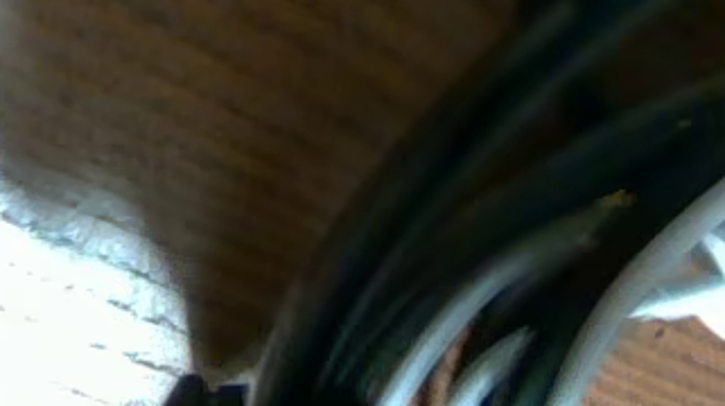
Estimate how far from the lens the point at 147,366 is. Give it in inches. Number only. 3.9
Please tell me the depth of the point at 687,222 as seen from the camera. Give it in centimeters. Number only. 9.4
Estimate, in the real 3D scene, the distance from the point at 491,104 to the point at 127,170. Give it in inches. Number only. 1.7
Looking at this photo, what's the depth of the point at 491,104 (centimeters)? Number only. 8.7
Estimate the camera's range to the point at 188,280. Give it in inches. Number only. 3.6
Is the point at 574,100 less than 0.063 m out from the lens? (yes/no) no
